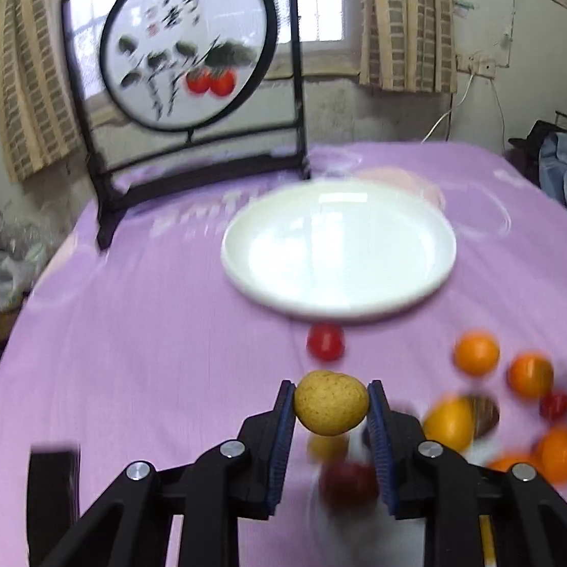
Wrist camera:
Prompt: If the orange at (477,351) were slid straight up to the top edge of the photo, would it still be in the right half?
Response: yes

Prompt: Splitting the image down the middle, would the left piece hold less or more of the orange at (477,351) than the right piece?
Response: less

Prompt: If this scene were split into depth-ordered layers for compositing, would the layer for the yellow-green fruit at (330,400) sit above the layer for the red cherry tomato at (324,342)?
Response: yes

